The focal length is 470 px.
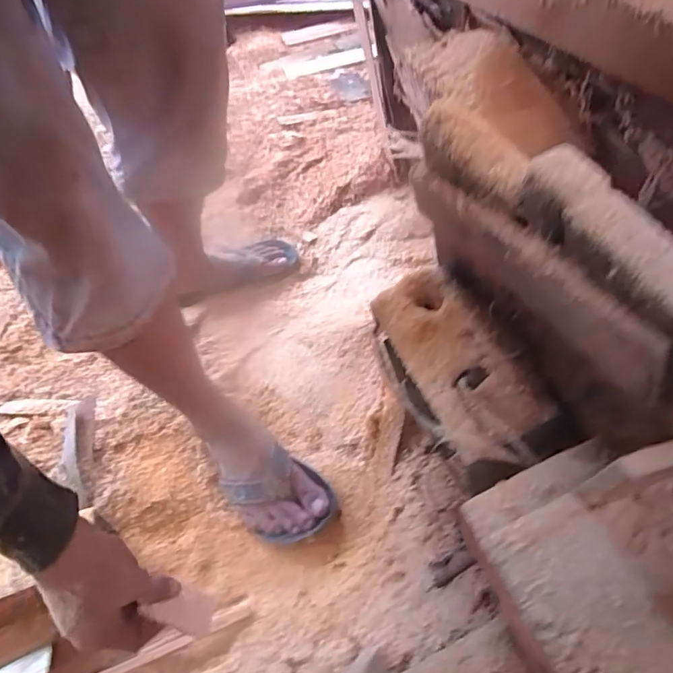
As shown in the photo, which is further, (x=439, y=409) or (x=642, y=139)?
(x=642, y=139)

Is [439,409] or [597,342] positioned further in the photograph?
[439,409]

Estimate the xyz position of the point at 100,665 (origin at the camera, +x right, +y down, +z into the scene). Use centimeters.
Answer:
(-26.0, 36.5, 51.5)

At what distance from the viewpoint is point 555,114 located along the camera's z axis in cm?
50.3

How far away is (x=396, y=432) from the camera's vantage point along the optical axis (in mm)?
605

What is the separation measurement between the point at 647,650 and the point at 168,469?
60.1 centimetres

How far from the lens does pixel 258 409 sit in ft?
2.43

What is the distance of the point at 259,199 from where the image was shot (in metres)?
1.09

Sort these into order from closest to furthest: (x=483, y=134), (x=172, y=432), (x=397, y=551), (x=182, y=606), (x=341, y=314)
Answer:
(x=483, y=134), (x=397, y=551), (x=182, y=606), (x=172, y=432), (x=341, y=314)

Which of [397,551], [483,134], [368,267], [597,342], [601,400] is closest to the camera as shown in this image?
[597,342]

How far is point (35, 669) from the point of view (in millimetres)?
497

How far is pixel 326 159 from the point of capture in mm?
1156

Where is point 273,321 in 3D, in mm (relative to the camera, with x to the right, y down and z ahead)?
(-113, -24, 872)

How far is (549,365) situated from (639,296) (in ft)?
0.45

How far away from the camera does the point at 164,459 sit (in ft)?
2.20

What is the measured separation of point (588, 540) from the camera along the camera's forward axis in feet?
0.74

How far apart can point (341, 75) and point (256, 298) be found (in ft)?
2.88

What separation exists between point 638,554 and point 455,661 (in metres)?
0.13

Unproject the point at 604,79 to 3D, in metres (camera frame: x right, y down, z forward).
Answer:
(0.271, -0.256, 0.482)

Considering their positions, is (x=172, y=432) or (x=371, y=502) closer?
(x=371, y=502)

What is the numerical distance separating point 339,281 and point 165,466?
1.453ft

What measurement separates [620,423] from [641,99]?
1.220 feet

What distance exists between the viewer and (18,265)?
1.376 feet
